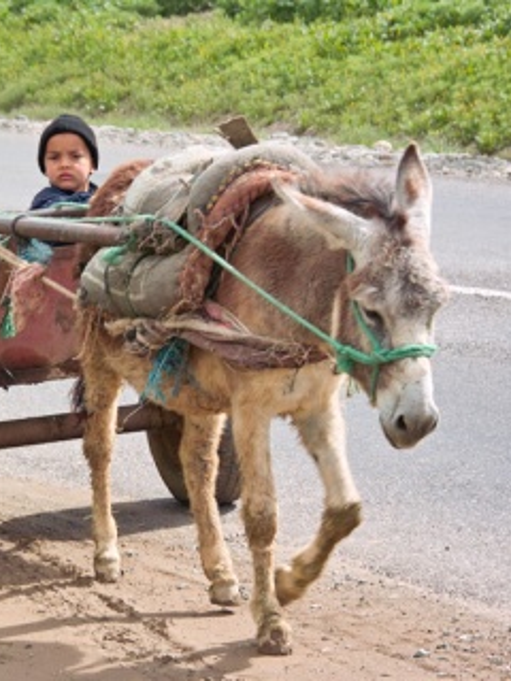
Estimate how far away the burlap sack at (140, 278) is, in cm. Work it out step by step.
Edges: (79, 281), (179, 285)
True size ≈ 36.0 cm
Size in the image = sqrt((179 - 79)^2 + (285 - 281)^2) = 100 px
Focal length ≈ 1810 px
Depth = focal length * true size / size in the image = 1810 * 36.0 / 100 = 651.6 cm
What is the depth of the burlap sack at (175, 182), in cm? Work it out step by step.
Edges: (122, 213), (231, 150)
True size ≈ 46.4 cm
Size in the image = sqrt((231 - 122)^2 + (213 - 150)^2) = 126 px
Depth = focal length * true size / size in the image = 1810 * 46.4 / 126 = 666.5 cm
